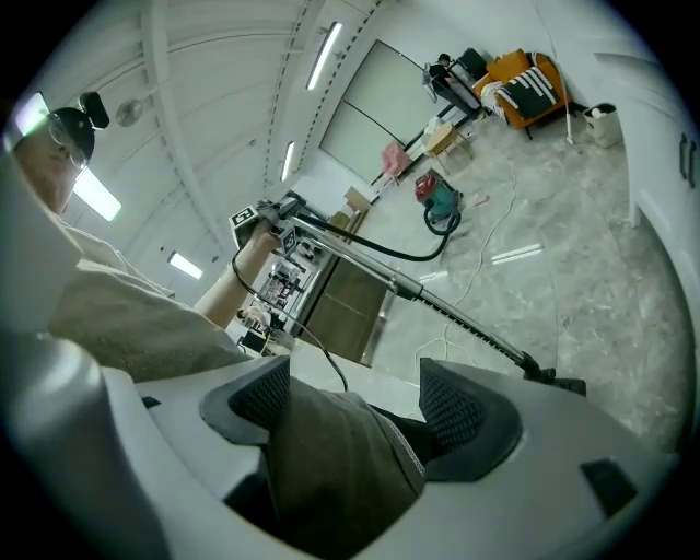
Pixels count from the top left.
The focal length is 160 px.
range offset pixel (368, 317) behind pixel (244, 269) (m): 1.1
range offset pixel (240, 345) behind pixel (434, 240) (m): 2.2
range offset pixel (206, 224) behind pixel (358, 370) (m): 1.0
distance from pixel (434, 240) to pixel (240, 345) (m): 4.9
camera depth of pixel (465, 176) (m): 1.6
